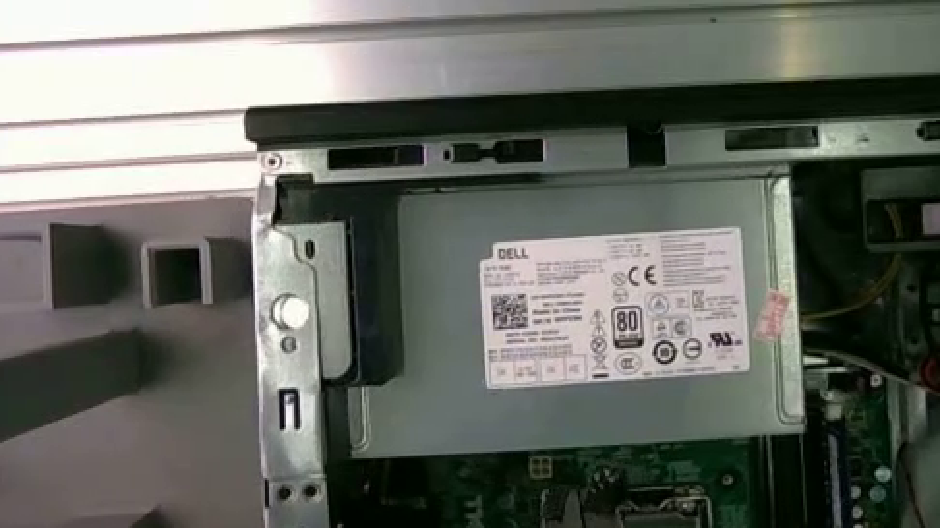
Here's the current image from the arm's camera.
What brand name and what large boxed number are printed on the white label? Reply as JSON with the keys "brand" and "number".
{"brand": "DELL", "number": 80}
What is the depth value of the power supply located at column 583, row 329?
8.8 in
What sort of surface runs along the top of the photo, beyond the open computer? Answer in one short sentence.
It is a shiny, silvery surface with long grooves.
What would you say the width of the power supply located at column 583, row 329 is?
3.0 in
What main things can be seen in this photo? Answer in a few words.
Power supply, metal computer case, green circuit board, wires
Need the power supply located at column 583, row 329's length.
4.2 in
